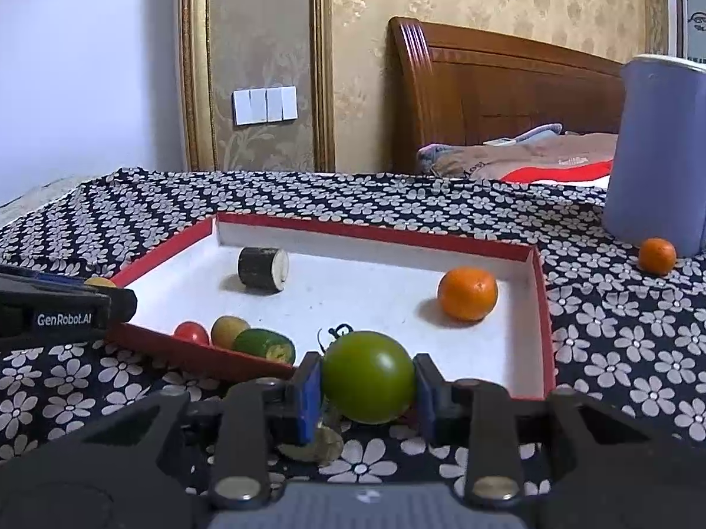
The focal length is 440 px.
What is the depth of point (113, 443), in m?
0.067
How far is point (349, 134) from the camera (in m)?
1.302
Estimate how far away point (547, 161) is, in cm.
123.7
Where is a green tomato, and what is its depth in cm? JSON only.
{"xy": [369, 374], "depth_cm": 12.6}
